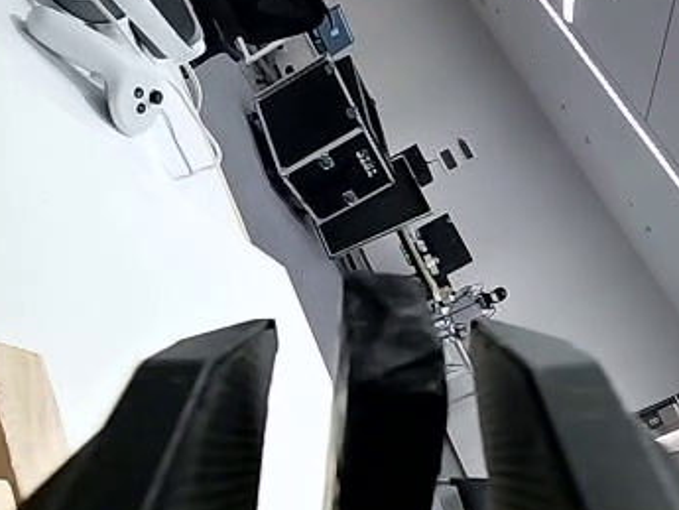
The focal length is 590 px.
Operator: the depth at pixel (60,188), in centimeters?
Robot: 40.7
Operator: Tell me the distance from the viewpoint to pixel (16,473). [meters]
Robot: 0.228
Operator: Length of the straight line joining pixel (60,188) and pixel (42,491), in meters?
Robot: 0.385
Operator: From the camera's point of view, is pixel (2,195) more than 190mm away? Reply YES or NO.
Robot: YES
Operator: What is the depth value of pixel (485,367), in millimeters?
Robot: 86
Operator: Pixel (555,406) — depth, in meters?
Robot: 0.066
